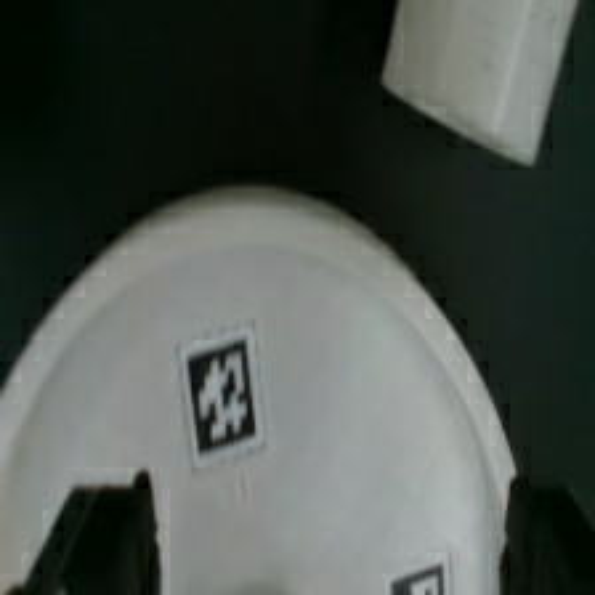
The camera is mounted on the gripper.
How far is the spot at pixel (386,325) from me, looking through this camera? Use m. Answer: The depth is 0.145 m.
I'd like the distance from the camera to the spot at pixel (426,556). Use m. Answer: It's about 0.161 m away.
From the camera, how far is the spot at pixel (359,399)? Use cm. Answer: It's roughly 14.9 cm from the lens.
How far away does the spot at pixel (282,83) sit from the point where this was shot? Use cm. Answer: I'd estimate 13.5 cm.
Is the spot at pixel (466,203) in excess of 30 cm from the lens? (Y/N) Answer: N
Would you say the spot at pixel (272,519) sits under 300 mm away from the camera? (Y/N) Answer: Y
